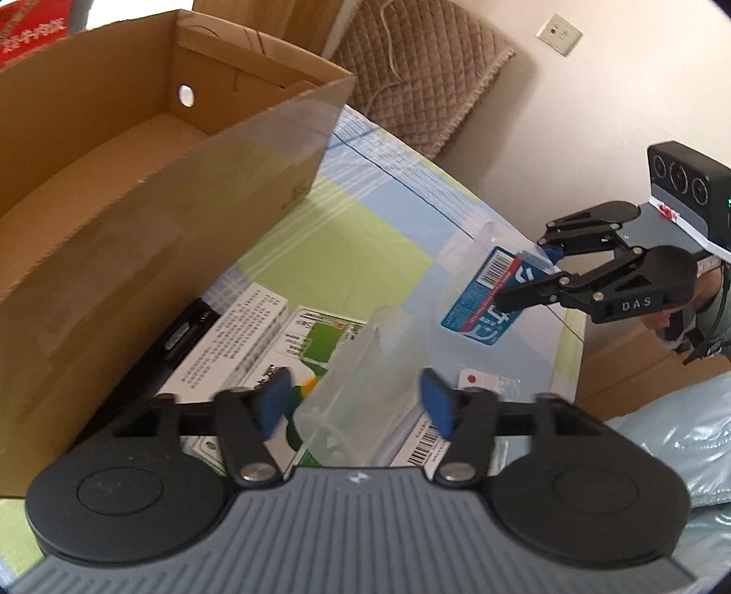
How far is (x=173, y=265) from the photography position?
14.8 cm

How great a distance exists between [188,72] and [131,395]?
297 millimetres

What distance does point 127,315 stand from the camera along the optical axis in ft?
0.42

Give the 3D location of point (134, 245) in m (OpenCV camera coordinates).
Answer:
(-0.085, -0.018, 0.108)

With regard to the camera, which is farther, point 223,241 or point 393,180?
point 393,180

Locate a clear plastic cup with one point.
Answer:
[357, 379]

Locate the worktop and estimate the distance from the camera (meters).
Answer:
(365, 228), 0.318 meters

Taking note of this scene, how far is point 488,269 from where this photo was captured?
0.699ft

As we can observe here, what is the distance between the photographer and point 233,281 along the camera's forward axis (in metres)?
0.24

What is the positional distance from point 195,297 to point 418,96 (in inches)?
30.66

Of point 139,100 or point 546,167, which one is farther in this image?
point 546,167

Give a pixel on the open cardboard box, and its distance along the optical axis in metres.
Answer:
(151, 192), 0.102 metres

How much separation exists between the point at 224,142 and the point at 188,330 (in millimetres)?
124

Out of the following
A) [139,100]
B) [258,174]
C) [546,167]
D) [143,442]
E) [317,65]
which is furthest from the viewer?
[546,167]

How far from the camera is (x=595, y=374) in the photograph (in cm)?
85.7

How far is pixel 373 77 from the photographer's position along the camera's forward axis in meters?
0.77

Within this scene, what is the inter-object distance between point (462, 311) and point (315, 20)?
93.8 centimetres

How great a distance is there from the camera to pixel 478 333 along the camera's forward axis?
9.75 inches

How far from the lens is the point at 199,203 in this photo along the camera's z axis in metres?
0.14

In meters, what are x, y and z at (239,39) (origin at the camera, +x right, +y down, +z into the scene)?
(-0.099, -0.209, 0.213)
